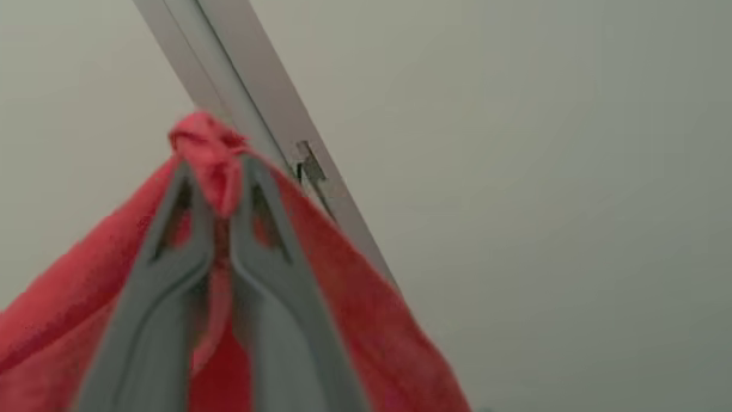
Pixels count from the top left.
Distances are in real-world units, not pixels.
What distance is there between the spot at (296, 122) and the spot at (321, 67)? About 4.4 centimetres.
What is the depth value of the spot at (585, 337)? About 50.5 centimetres.
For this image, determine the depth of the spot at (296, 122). About 40.9 centimetres.
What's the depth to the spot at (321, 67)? About 39.0 centimetres.
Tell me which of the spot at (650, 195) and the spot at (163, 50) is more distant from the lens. The spot at (650, 195).
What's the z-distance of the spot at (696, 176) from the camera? About 44.2 centimetres.
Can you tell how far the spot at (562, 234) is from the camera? About 46.0 centimetres.
